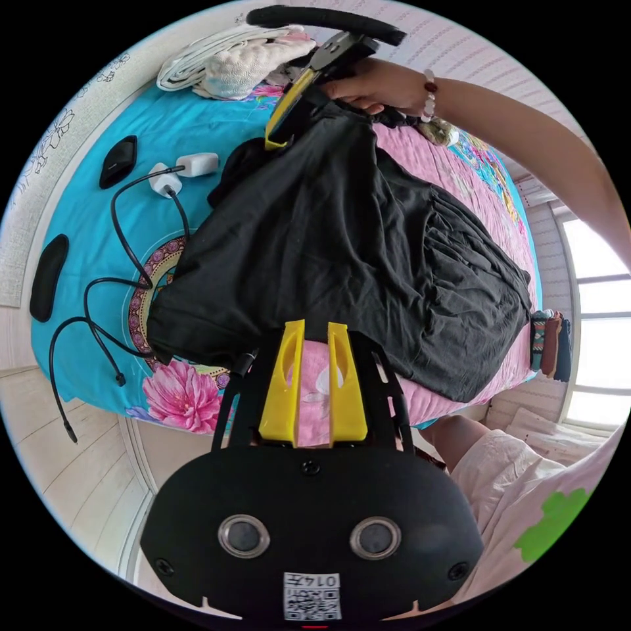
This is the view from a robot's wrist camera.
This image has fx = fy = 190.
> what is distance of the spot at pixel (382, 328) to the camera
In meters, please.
It's roughly 0.290 m from the lens.
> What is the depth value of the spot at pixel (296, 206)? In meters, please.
0.249 m or so.
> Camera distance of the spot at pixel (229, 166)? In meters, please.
About 0.225 m from the camera.
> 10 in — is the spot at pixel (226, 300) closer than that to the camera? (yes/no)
yes
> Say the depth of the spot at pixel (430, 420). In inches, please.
Around 16.8 in.
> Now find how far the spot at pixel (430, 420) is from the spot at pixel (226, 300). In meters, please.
Just about 0.577 m.
